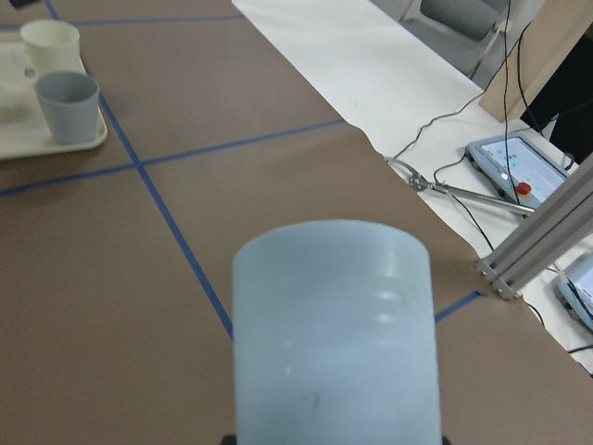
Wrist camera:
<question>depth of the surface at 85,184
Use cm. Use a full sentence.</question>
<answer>Measured from the camera, the surface at 85,184 is 54.5 cm away.</answer>
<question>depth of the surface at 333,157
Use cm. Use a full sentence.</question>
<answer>Measured from the camera, the surface at 333,157 is 70.5 cm away.</answer>
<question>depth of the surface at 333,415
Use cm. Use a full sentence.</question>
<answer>Measured from the camera, the surface at 333,415 is 13.7 cm away.</answer>
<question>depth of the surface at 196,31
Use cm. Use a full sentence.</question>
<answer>Measured from the camera, the surface at 196,31 is 82.3 cm away.</answer>
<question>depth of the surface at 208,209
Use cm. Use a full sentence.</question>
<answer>Measured from the camera, the surface at 208,209 is 57.2 cm away.</answer>
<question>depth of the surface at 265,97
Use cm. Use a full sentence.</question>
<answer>Measured from the camera, the surface at 265,97 is 75.1 cm away.</answer>
